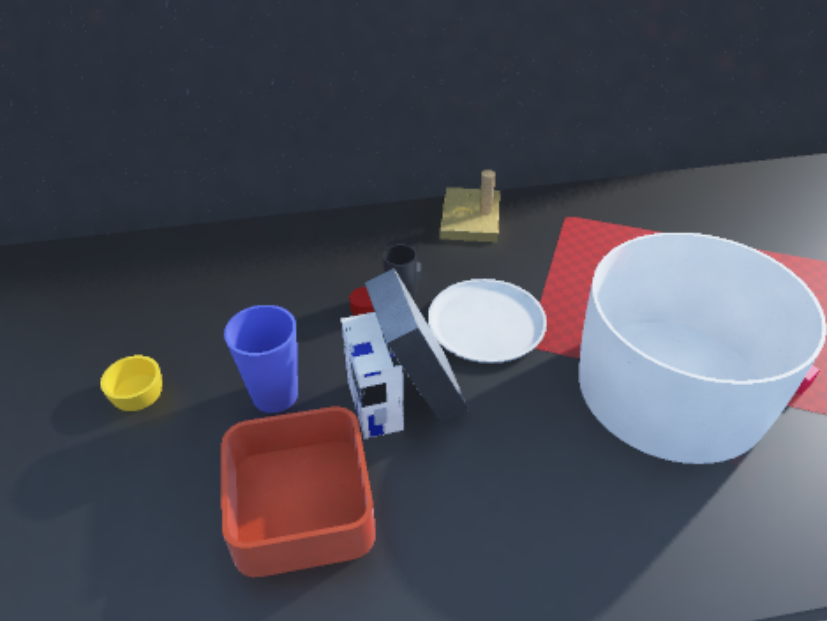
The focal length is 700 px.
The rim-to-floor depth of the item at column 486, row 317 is 0.3 inches.
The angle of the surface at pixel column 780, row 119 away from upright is 0°.
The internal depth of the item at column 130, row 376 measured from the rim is 0.9 inches.
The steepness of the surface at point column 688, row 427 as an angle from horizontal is 87°.
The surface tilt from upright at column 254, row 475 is 90°.
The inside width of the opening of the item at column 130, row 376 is 2.1 inches.
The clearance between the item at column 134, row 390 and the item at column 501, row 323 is 11.8 inches.
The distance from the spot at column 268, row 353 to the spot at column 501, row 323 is 11.5 inches.
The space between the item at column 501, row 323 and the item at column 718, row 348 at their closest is 1.8 inches.
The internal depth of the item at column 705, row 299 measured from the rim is 4.9 inches.
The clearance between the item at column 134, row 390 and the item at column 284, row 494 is 4.9 inches.
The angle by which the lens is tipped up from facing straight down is 46°.
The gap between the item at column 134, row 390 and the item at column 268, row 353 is 3.7 inches.
